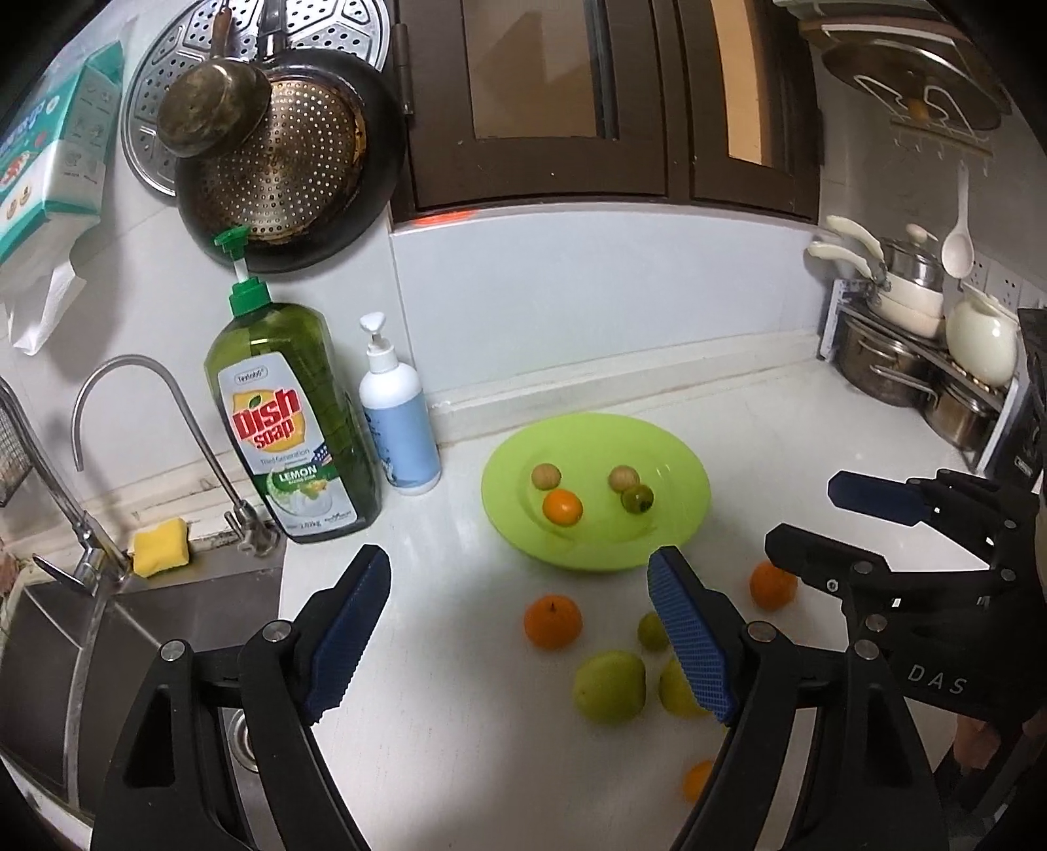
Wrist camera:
### Please tell me whether the green dish soap bottle at (292, 427) or the lime green plate at (587, 447) is farther from the camera. Answer in JSON.
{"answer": "lime green plate"}

### What's the lime green plate at (587, 447)'s width, in cm? Answer in JSON.
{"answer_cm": 22.0}

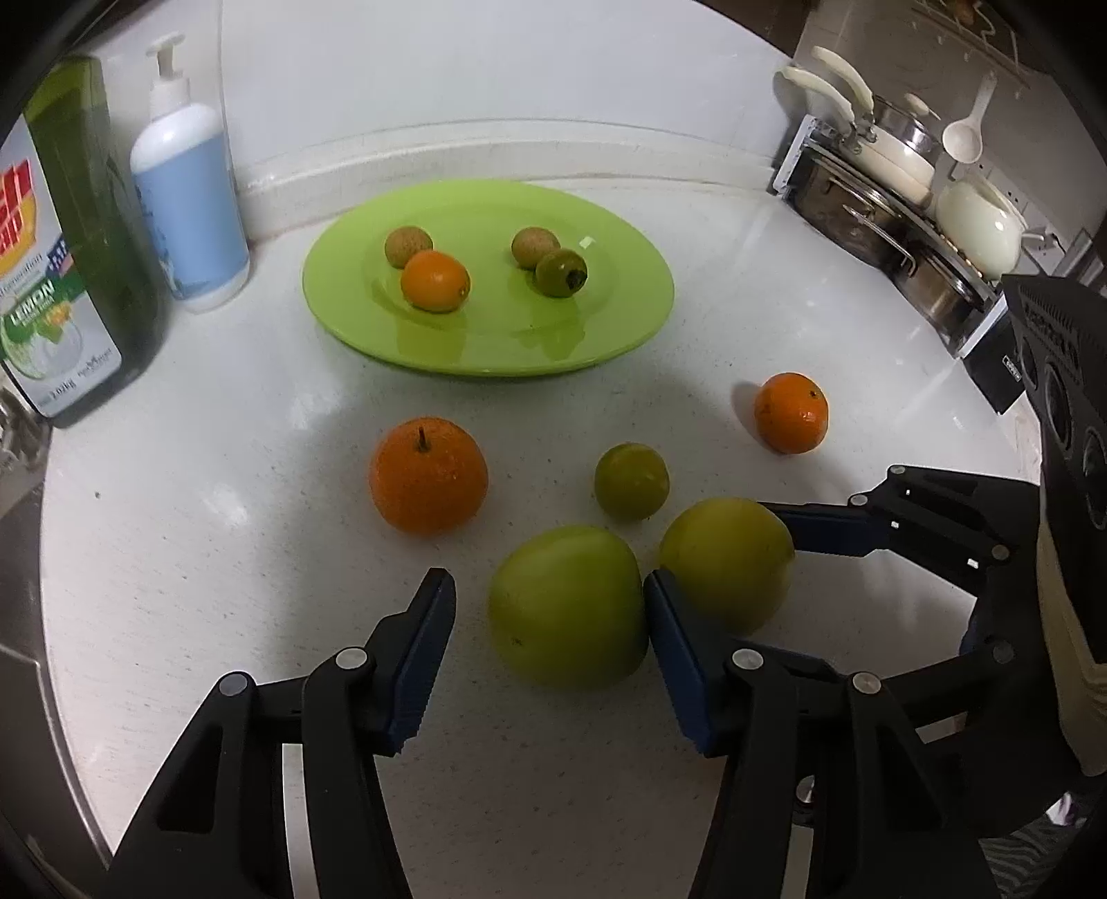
### Please tell me whether the green apple at (566, 606) or the green plate at (509, 332) is farther from the camera. Answer in JSON.
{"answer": "green plate"}

### What's the green apple at (566, 606)'s width, in cm? Answer in JSON.
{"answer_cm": 4.2}

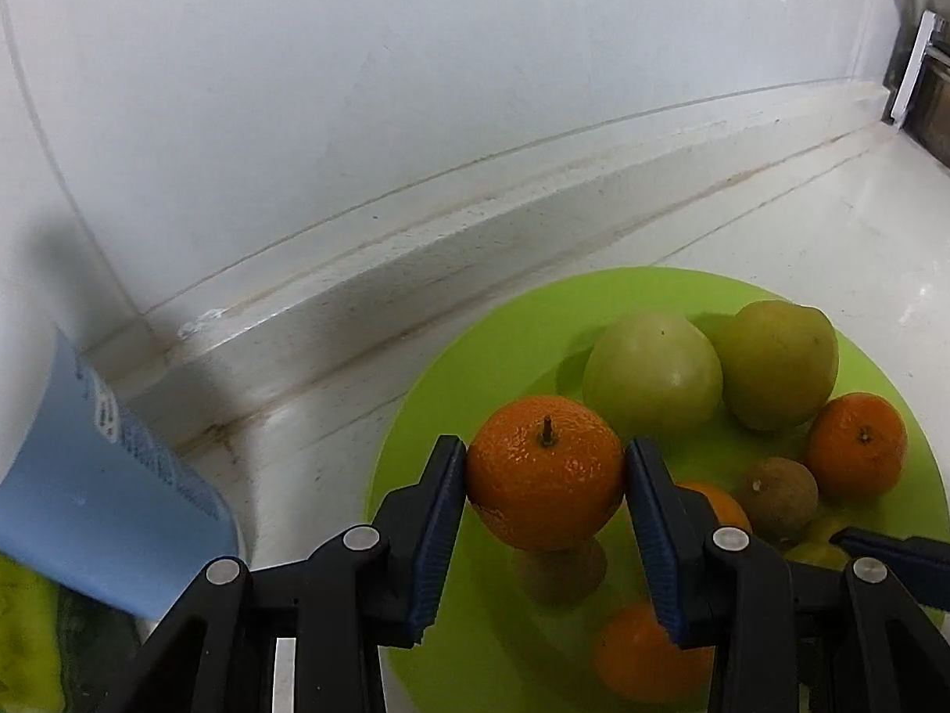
### What's the large orange at (543, 481)'s width, in cm? Answer in JSON.
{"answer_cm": 3.6}

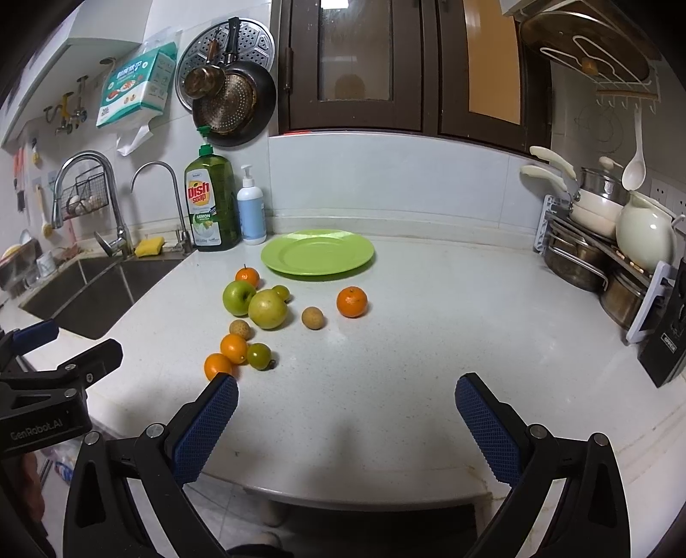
### What's the orange at (351, 301)'s width, in cm? Answer in JSON.
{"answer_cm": 4.1}

